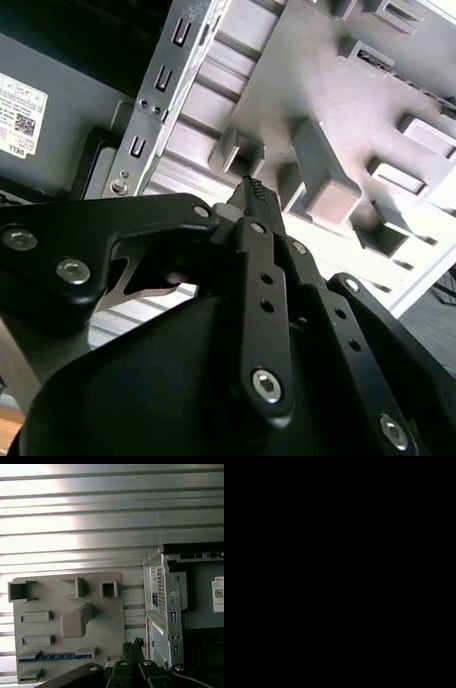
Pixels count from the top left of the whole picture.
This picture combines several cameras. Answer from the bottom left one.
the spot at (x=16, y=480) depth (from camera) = 394 mm
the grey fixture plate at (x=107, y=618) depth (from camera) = 370 mm
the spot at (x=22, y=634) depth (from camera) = 371 mm
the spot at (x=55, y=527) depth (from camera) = 387 mm
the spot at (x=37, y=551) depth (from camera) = 386 mm
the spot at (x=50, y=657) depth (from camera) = 356 mm
